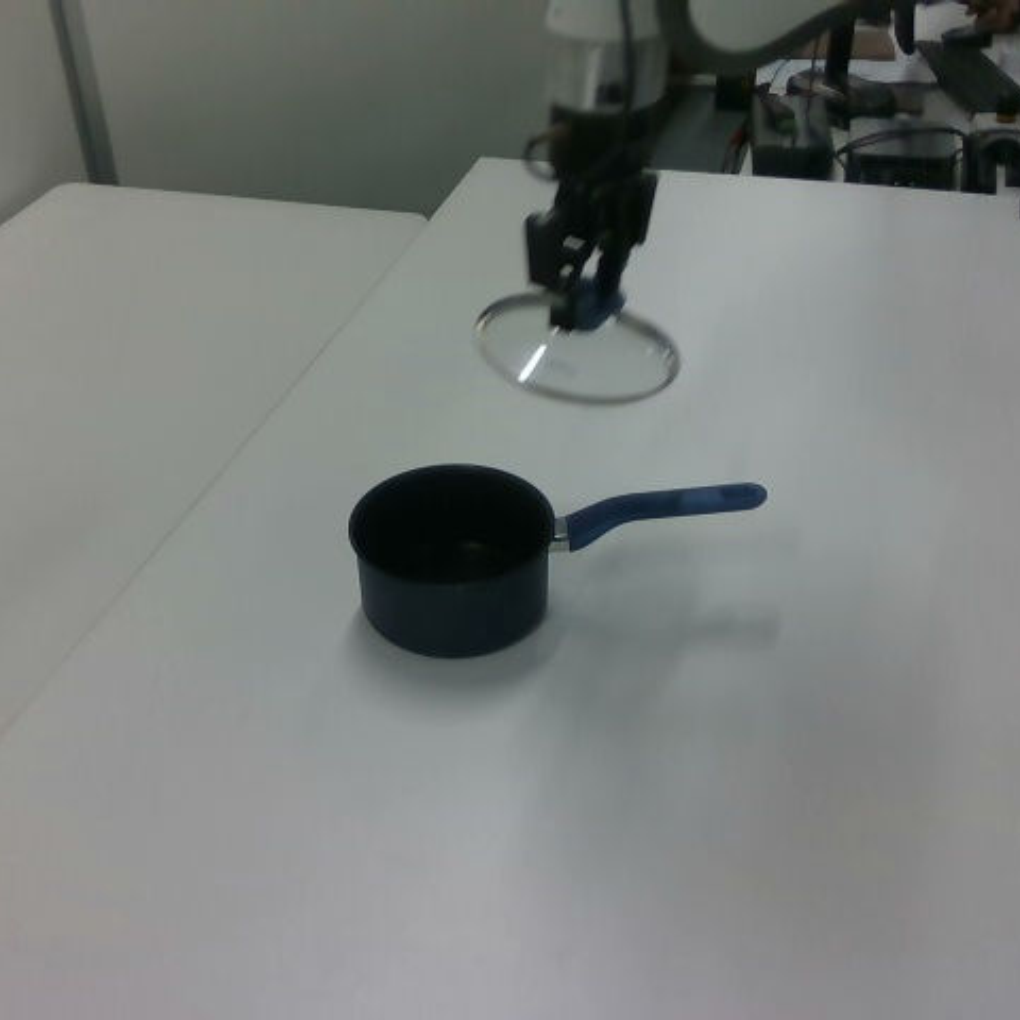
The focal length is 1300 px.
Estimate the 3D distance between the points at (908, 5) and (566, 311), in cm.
33.2
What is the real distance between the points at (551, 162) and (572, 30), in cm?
10.4
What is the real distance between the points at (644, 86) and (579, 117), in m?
0.058
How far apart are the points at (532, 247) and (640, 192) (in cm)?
11.8
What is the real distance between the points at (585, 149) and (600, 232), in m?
0.081
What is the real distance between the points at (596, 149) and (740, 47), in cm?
16.2
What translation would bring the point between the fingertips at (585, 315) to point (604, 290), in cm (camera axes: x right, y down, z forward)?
1.7, -2.3, 1.1
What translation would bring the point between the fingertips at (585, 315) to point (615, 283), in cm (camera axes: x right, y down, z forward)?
2.4, -2.6, 0.0
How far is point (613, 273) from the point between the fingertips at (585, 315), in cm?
4.0
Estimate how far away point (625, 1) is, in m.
0.868
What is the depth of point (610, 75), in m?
0.894
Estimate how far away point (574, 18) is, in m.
0.883
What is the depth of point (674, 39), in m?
0.809
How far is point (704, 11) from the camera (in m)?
0.775
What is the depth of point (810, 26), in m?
0.778
